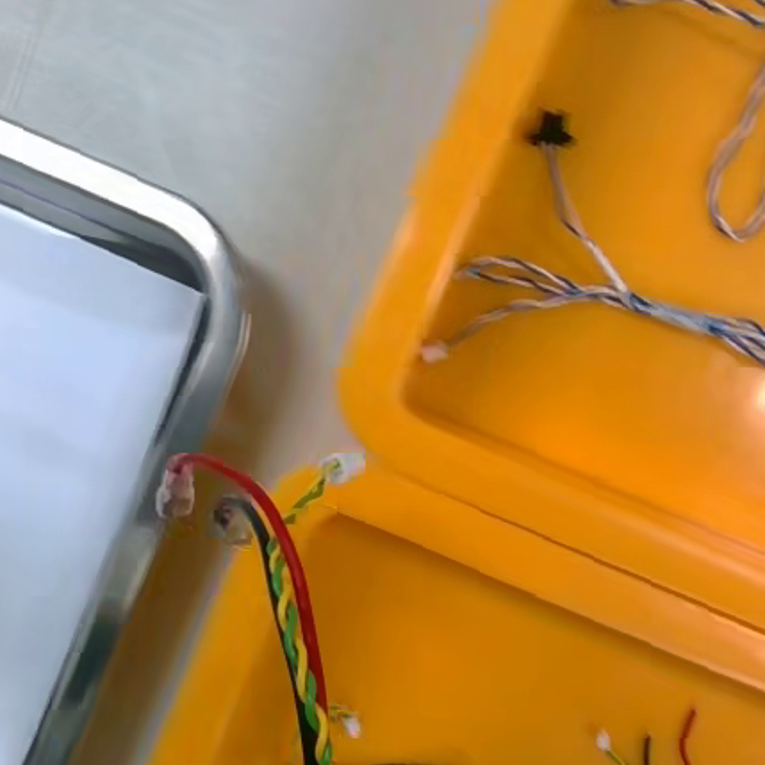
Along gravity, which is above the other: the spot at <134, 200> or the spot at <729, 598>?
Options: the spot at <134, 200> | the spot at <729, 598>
the spot at <729, 598>
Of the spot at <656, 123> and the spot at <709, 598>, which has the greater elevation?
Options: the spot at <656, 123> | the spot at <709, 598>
the spot at <709, 598>
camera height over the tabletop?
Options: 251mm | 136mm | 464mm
251mm
